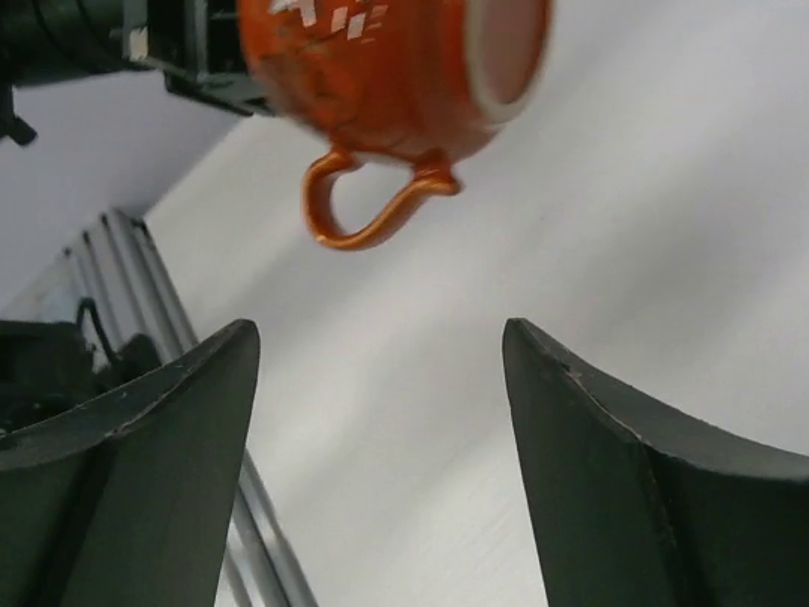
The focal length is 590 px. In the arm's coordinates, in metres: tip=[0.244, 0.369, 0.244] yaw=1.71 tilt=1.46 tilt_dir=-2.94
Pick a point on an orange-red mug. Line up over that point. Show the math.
Orange-red mug: pixel (397, 3)
Spot straight below the gripper: (580, 491)
Offset right in the image ≈ 0.030 m (measured parallel to the ground, though from here the point appears left of the landing spot)
Offset up in the image ≈ 0.050 m
Image right, in the arm's axes = (cos(yaw), sin(yaw)) = (cos(1.71), sin(1.71)) = (-0.139, 0.990)
Image up, in the arm's axes = (-sin(yaw), cos(yaw)) = (-0.990, -0.139)
Move = offset right × image right + offset up × image up = 0.030 × (-0.139, 0.990) + 0.050 × (-0.990, -0.139) = (-0.054, 0.023) m
Target = tip + move = (0.244, 0.369) + (-0.054, 0.023) = (0.190, 0.392) m
Distance to move = √((-0.054)² + 0.023²) = 0.059 m
Lined up already (within 0.02 m)? 0.059 ≥ 0.02, so no
